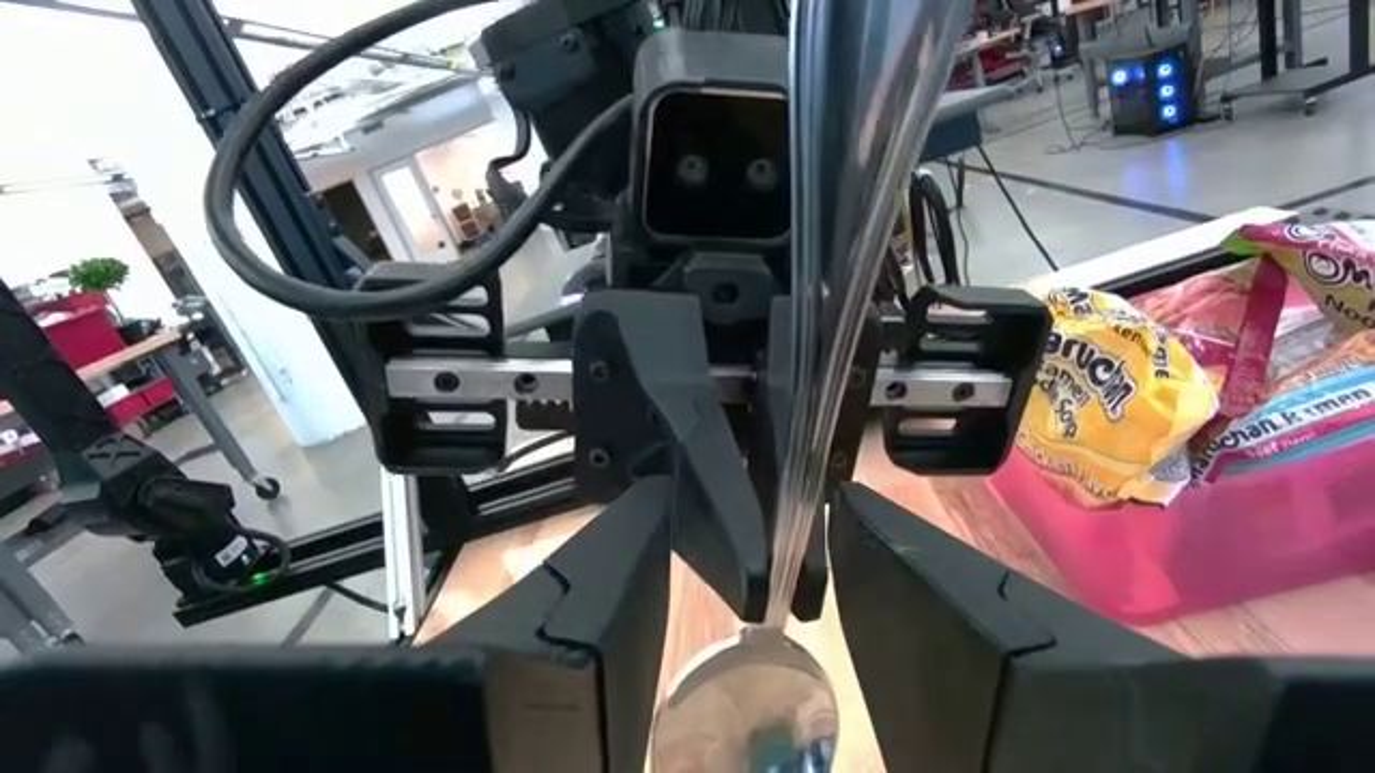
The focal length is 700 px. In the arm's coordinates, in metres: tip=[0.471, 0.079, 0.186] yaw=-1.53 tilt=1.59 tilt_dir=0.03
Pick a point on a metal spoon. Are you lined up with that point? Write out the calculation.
Metal spoon: at (746, 718)
Spot straight below the gripper: (777, 564)
Offset right in the image ~ -0.015 m
Offset up in the image ~ 0.003 m
Image right, in the arm's axes = (cos(yaw), sin(yaw)) = (cos(-1.53), sin(-1.53)) = (0.041, -0.999)
Image up, in the arm's axes = (-sin(yaw), cos(yaw)) = (0.999, 0.041)
Move = offset right * image right + offset up * image up = -0.015 * (0.041, -0.999) + 0.003 * (0.999, 0.041) = (0.002, 0.015) m
Target = tip + move = (0.471, 0.079) + (0.002, 0.015) = (0.473, 0.094) m
Length of the move = sqrt(0.002**2 + 0.015**2) = 0.015 m
Lined up (within 0.02 m)? 0.015 < 0.02, so yes
